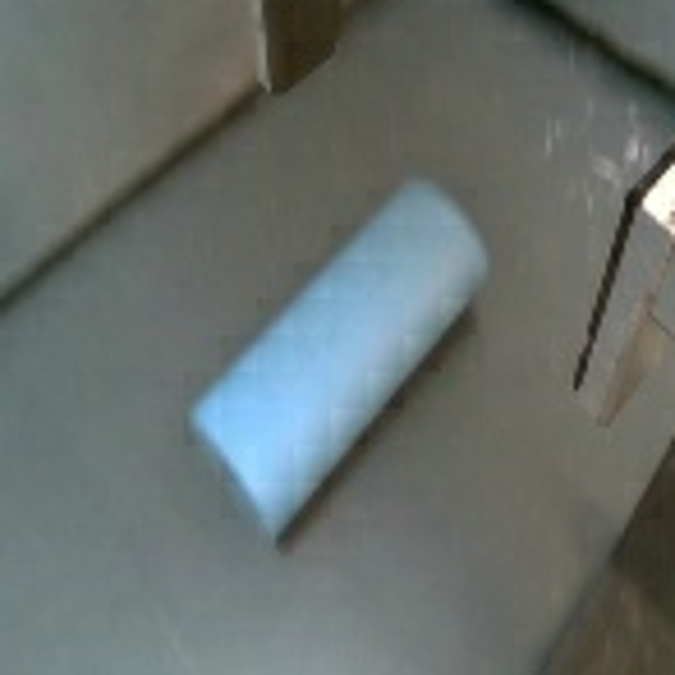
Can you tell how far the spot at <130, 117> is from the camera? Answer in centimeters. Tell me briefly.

The spot at <130, 117> appears at a camera distance of 29.2 centimeters.

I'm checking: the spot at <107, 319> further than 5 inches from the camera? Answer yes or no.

yes

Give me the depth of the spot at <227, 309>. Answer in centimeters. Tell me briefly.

Relative to the camera, the spot at <227, 309> sits at a depth of 27.1 centimeters.

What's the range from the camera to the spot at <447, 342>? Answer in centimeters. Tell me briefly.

In this image, the depth of the spot at <447, 342> is roughly 25.5 centimeters.

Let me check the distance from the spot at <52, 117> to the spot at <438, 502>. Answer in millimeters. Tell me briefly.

Going straight from the spot at <52, 117> to the spot at <438, 502> covers 181 millimeters.

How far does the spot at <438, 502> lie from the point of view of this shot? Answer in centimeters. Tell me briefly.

Relative to the camera, the spot at <438, 502> sits at a depth of 22.9 centimeters.

